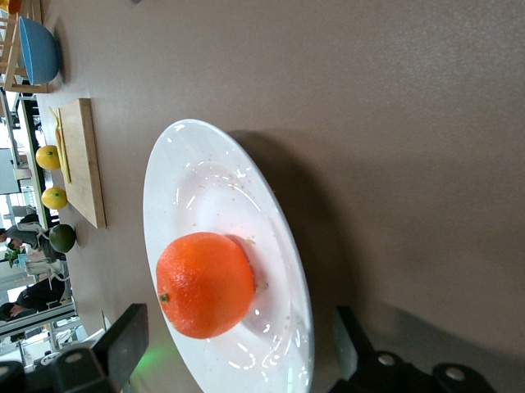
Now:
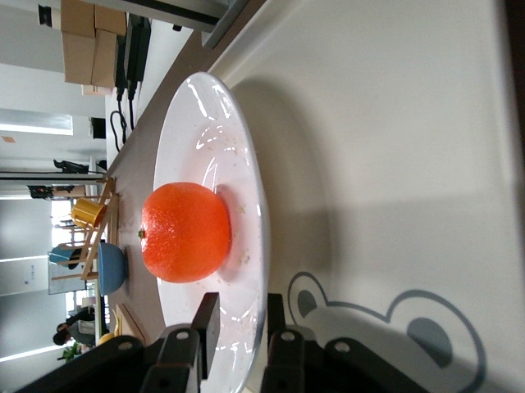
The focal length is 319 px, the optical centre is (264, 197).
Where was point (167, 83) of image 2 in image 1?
out of view
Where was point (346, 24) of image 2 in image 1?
out of view
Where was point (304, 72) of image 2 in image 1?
out of view
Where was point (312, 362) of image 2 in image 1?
on the gripper
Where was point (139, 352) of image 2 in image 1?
on the gripper
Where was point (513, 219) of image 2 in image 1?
out of view
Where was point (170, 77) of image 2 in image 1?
out of view
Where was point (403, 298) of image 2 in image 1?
out of view
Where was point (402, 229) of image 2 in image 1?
out of view
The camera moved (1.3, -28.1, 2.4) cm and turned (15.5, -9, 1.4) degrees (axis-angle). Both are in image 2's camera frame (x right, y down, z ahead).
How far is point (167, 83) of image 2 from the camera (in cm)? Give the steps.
Same point in image 1: out of view, so can't triangulate
Depth ≈ 40.8 cm
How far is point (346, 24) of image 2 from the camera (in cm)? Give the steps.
Same point in image 1: out of view, so can't triangulate
Depth ≈ 14.0 cm
